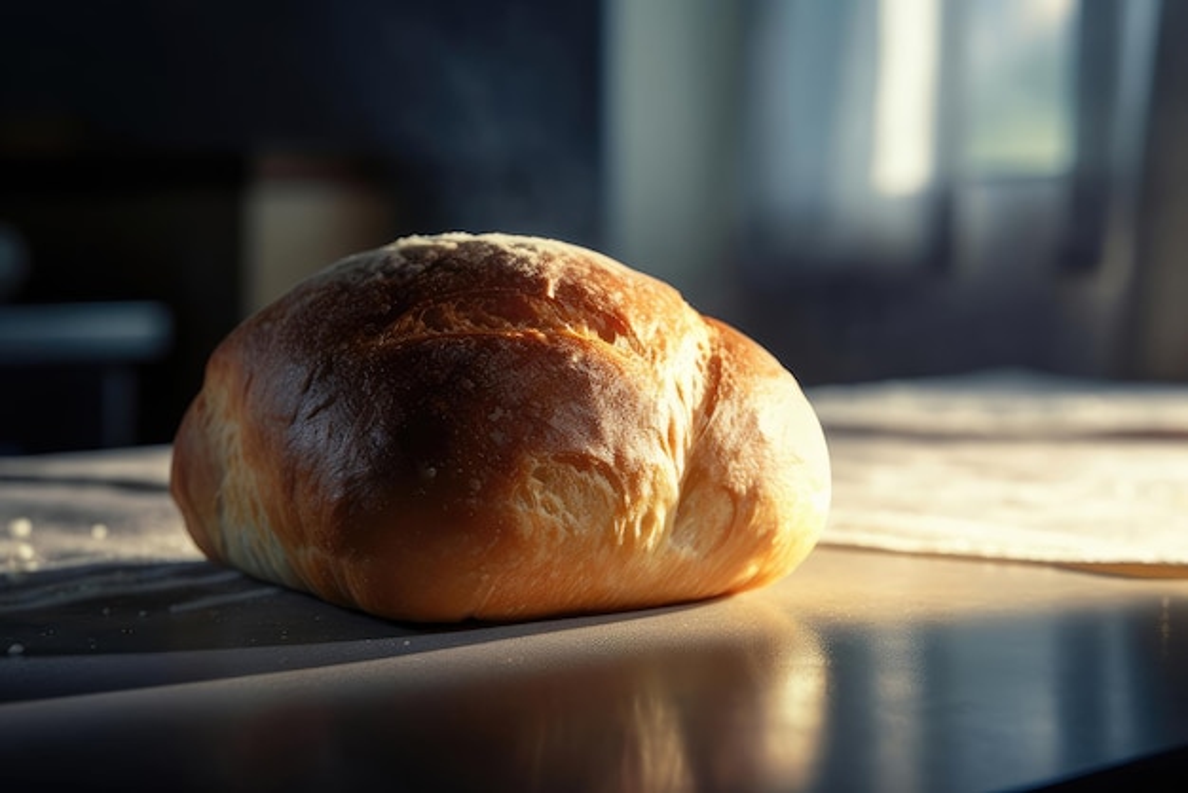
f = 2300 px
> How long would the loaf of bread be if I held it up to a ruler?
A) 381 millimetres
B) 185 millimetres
B)
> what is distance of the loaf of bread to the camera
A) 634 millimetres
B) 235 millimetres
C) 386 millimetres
A)
